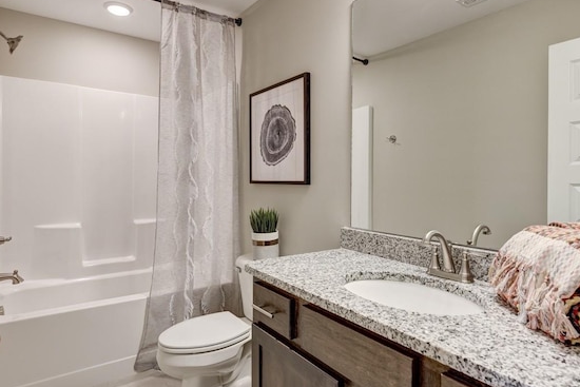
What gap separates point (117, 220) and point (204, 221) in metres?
1.09

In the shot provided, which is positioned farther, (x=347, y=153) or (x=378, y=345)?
(x=347, y=153)

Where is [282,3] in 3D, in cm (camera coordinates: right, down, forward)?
(-5, -117, 209)

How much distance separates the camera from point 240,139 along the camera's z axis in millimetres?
2512

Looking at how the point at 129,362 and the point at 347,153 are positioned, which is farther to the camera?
the point at 129,362

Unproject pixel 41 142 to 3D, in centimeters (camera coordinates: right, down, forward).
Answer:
(-189, -38, 253)

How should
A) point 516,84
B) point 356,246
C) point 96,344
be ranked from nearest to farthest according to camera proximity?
point 516,84 → point 356,246 → point 96,344

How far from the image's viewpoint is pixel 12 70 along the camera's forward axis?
2421 millimetres

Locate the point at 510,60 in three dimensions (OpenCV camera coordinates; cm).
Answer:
(70, -42, 111)

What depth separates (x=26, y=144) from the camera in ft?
8.14

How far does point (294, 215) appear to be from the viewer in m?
2.05

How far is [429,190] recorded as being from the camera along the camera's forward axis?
136cm

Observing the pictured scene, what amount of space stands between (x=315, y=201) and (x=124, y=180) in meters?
1.86

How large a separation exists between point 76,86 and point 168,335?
2.11 meters

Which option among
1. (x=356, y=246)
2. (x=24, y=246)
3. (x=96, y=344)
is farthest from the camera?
(x=24, y=246)

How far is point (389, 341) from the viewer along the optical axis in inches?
32.5

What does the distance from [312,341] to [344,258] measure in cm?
48

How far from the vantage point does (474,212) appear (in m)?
1.22

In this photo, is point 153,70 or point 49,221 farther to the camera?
point 153,70

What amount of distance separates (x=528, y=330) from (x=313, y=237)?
119cm

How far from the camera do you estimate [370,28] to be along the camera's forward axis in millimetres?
1546

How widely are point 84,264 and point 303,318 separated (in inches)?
90.9

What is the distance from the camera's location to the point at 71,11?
7.82ft
